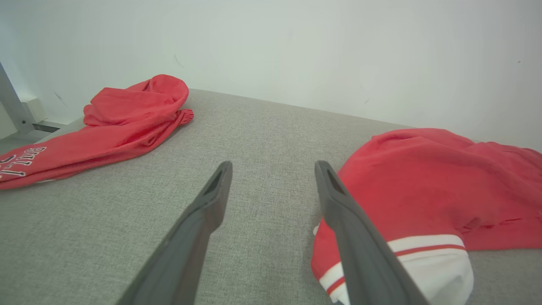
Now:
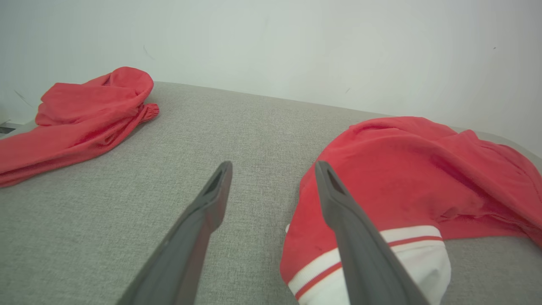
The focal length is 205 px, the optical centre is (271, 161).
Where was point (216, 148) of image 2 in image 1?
[245, 152]
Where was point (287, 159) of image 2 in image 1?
[312, 166]
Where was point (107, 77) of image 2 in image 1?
[147, 83]
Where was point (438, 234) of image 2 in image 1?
[461, 244]
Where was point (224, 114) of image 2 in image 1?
[251, 120]
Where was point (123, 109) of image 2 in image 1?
[164, 113]
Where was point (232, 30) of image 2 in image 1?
[258, 41]
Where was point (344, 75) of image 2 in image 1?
[364, 85]
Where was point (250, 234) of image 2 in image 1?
[280, 234]
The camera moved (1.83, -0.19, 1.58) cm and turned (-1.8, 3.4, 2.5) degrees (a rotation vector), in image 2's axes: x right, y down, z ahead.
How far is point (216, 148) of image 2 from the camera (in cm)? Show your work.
Same point in image 1: (245, 152)
Lens distortion: small
With the camera's turn undone = (245, 152) rotated by (1.8, -3.4, -2.5) degrees = (232, 147)
Disparity in x = 232 - 216 = 16 px
Pixels from centre = 232 - 271 = -39 px
Depth = (focal length × move right - pixels from centre × move ahead) / disparity = (205 × 1.83 - (-39) × 1.58) / 16 = (375.15 - (-61.62)) / 16 = 436.77 / 16 = 27.3 cm
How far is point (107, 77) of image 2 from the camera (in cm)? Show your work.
Same point in image 1: (147, 83)
Lens distortion: too large to triangulate
Estimated depth ≈ 32.3 cm
